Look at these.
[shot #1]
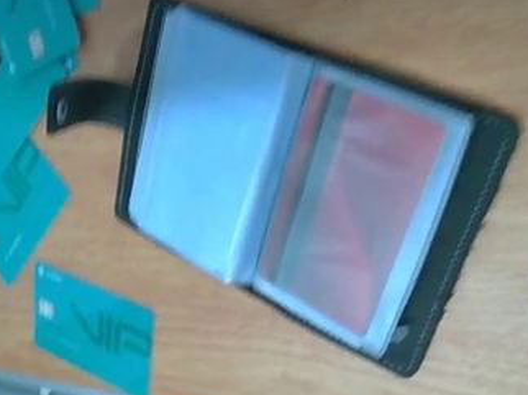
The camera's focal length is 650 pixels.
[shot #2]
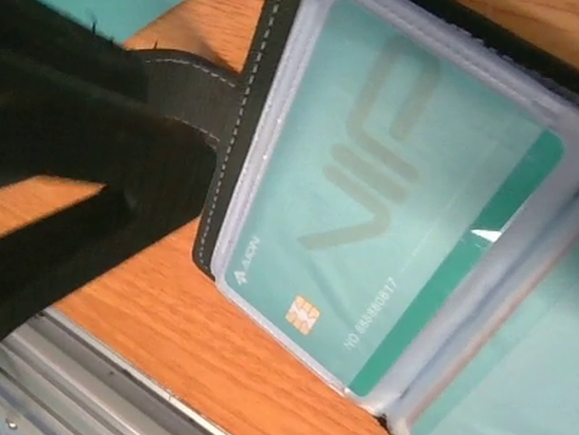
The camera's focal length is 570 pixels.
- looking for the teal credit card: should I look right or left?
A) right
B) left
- A
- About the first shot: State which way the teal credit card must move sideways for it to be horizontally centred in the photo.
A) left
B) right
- B
